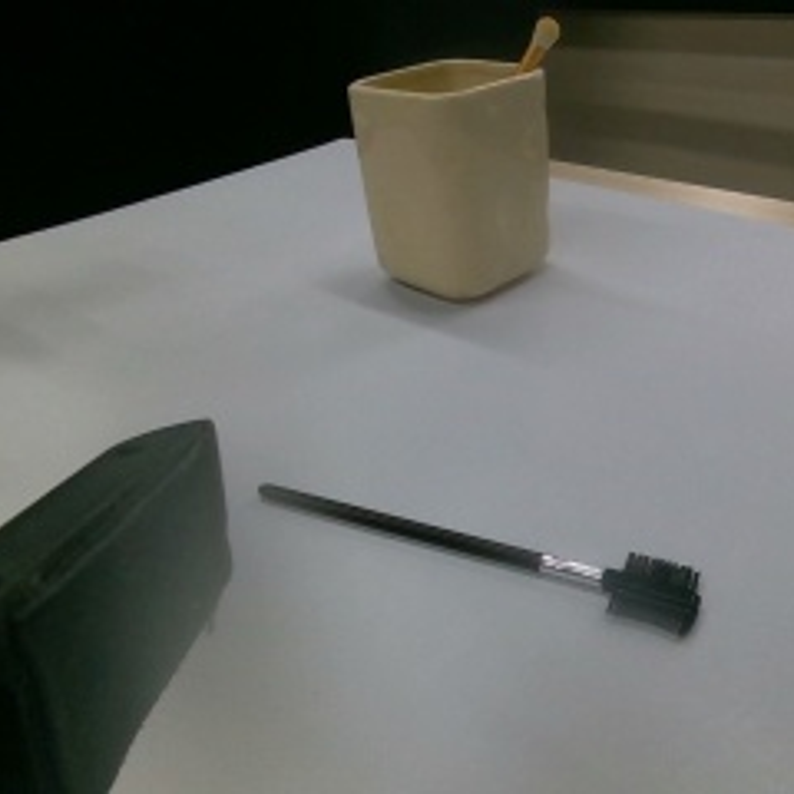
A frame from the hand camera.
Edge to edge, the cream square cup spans 0.10 m.
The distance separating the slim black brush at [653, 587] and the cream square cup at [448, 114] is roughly 0.23 m.
